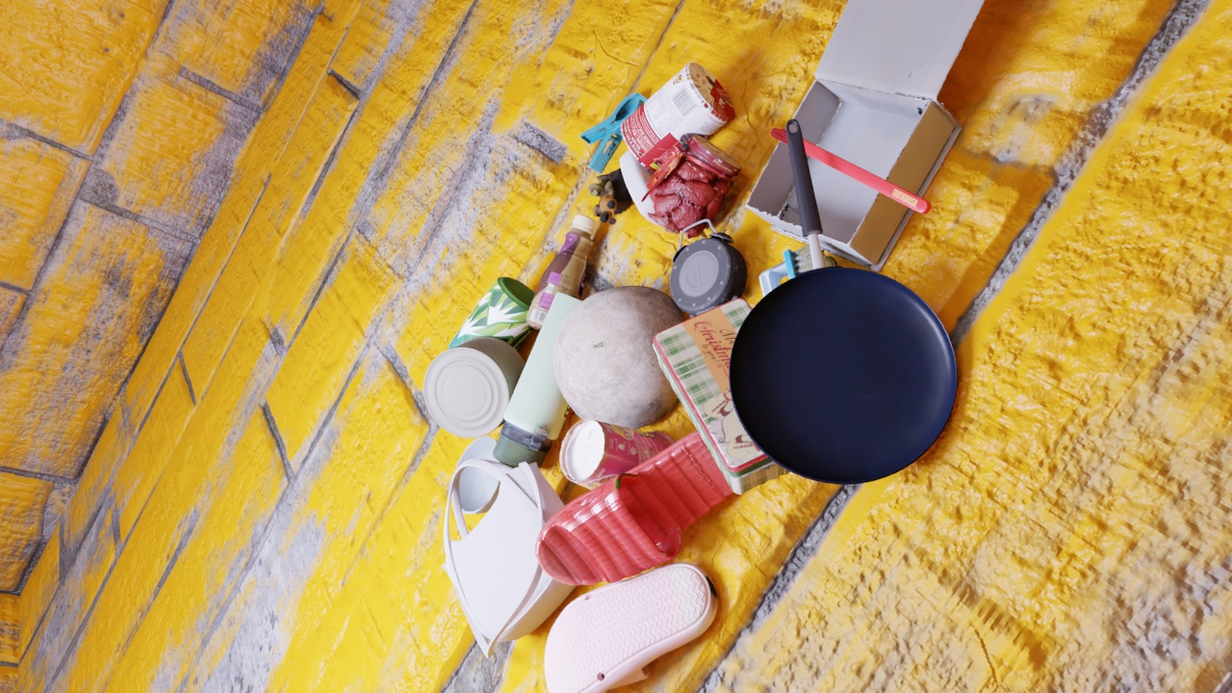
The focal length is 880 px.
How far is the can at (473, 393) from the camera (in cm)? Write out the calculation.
Edge pixels: (423, 380), (518, 380)
Real span across the view ≈ 12.8 cm
Apparent span = 518 - 423 = 95 px
Distance = focal length · real span / apparent span = 880 · 12.8 / 95 = 118.6 cm
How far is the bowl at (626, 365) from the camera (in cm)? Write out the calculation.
Edge pixels: (620, 286), (620, 426)
Real span across the view ≈ 16.2 cm
Apparent span = 426 - 286 = 140 px
Distance = focal length · real span / apparent span = 880 · 16.2 / 140 = 101.8 cm
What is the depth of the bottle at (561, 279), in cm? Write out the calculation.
Edge pixels: (585, 215), (538, 329)
Real span across the view ≈ 16.8 cm
Apparent span = √((585 - 538)² + (329 - 215)²) = 123 px
Distance = focal length · real span / apparent span = 880 · 16.8 / 123 = 120.2 cm
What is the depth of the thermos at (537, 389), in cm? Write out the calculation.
Edge pixels: (578, 299), (516, 466)
Real span across the view ≈ 22.9 cm
Apparent span = √((578 - 516)² + (466 - 299)²) = 178 px
Distance = focal length · real span / apparent span = 880 · 22.9 / 178 = 113.2 cm
